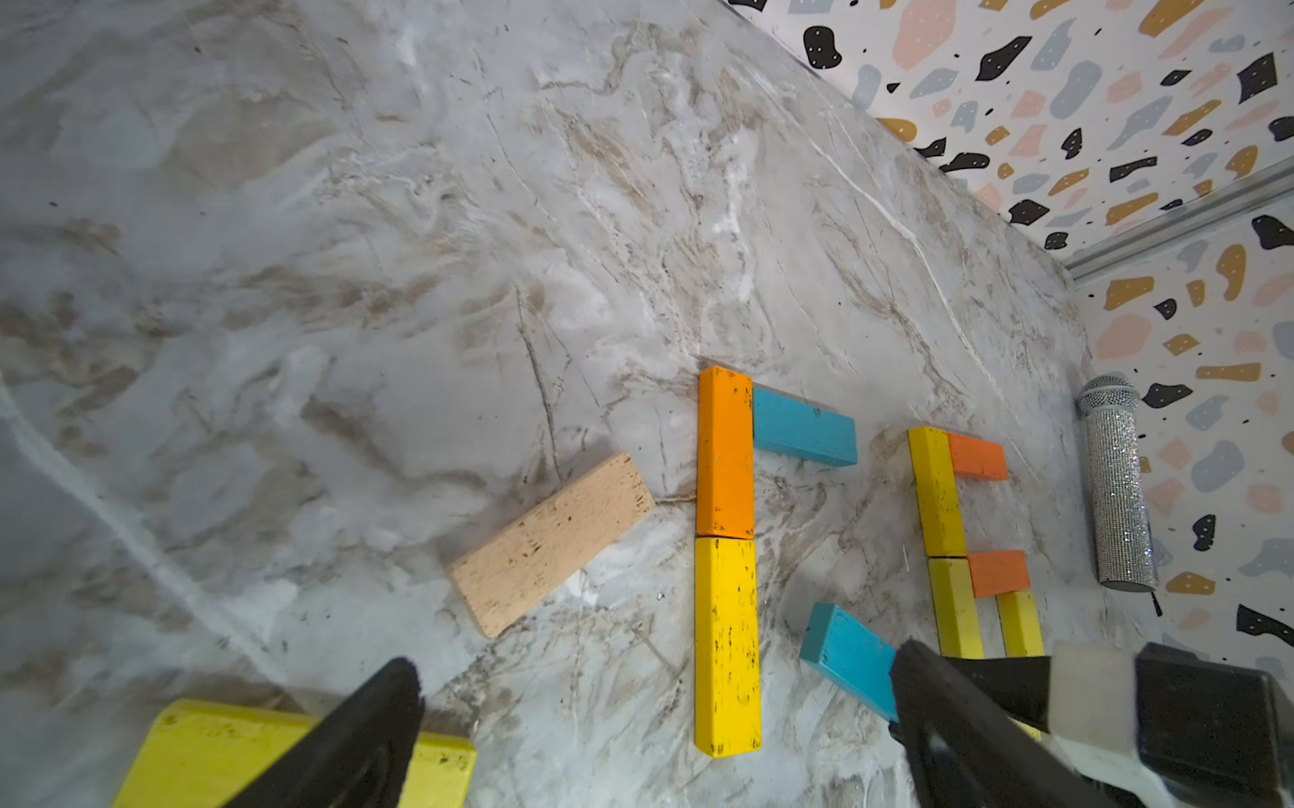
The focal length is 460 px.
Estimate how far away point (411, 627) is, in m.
0.169
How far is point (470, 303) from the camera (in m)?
0.207
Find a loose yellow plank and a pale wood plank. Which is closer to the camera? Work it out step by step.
Loose yellow plank: at (209, 749), depth ≈ 12.9 cm
Pale wood plank: at (553, 542), depth ≈ 18.8 cm
Comparison: 12.9 < 18.8
Closer to the camera: loose yellow plank
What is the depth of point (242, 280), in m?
0.167
